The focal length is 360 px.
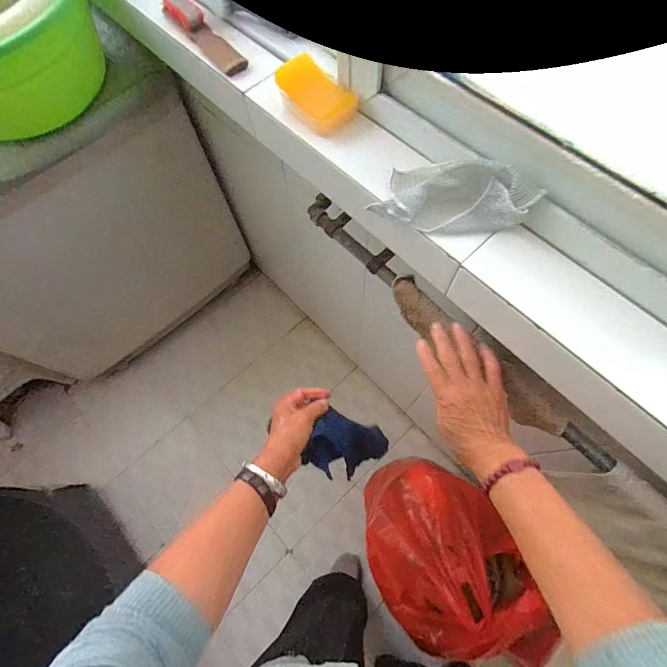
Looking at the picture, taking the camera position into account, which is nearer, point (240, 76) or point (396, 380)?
point (240, 76)

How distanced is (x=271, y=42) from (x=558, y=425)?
636mm

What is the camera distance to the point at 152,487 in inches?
45.87

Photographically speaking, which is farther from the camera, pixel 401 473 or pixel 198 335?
pixel 198 335

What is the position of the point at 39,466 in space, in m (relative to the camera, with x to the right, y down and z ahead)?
(-0.985, 0.445, 1.204)

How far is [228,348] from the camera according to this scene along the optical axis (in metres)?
1.302

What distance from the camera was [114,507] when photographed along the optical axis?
3.663ft

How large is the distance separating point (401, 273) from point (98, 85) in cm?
79.0

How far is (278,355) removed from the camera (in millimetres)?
1311

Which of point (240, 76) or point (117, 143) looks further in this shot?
point (117, 143)

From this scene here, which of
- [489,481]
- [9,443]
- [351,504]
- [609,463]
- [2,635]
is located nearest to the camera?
[489,481]

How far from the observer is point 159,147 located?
992 millimetres

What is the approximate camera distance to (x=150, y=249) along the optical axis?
116.1cm

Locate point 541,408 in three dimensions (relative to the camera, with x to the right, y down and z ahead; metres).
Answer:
(0.256, 0.093, 0.442)

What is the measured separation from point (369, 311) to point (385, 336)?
3.86 inches

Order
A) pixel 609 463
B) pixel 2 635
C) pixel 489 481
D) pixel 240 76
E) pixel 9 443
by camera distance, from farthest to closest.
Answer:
pixel 9 443
pixel 2 635
pixel 240 76
pixel 609 463
pixel 489 481

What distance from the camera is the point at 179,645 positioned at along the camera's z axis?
293 mm

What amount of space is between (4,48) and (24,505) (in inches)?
35.16

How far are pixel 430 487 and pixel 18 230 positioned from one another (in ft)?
3.750

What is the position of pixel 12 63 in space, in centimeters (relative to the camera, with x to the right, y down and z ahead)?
(-54.6, -45.8, 60.9)

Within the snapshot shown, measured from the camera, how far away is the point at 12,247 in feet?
2.752

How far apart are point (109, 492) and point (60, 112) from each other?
103.1cm

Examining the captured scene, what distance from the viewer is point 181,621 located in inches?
11.88
